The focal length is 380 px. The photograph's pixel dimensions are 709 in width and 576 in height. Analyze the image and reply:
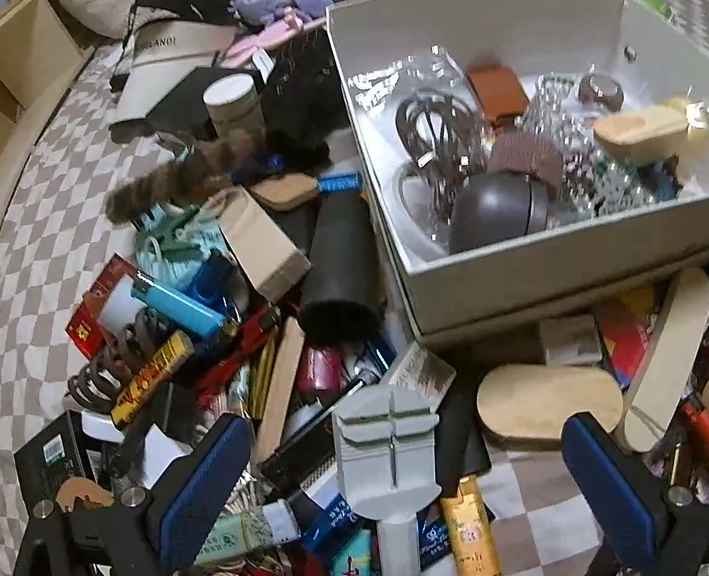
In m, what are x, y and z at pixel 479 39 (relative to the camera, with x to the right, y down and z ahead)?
(0.104, -0.228, 0.271)

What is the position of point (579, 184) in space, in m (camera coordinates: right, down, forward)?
(0.120, -0.059, 0.173)

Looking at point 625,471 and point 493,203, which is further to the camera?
point 493,203

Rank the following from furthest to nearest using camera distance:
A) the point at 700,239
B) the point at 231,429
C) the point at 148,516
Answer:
the point at 700,239
the point at 231,429
the point at 148,516

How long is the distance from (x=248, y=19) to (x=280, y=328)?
48.1cm

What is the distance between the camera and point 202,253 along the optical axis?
230 mm

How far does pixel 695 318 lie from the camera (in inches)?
6.29

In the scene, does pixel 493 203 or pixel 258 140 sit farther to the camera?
pixel 258 140

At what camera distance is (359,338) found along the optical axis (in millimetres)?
225

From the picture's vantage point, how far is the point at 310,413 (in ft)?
0.695

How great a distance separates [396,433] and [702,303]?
20.9 centimetres

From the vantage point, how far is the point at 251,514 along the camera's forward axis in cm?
15.8

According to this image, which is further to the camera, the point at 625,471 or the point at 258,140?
the point at 258,140

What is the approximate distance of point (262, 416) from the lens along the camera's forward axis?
0.196 meters

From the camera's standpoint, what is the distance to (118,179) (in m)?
0.358

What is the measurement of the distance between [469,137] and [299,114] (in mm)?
152

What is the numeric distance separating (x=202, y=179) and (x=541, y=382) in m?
0.252

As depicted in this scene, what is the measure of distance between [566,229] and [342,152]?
0.236 m

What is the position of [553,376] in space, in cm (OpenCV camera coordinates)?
(10.9, 4.9, 18.2)

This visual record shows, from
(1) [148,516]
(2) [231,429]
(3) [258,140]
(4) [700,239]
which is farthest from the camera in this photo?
(3) [258,140]

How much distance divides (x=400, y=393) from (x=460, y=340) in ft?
0.197

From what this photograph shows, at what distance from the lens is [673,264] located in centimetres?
16.7

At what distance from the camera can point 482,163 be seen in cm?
20.3
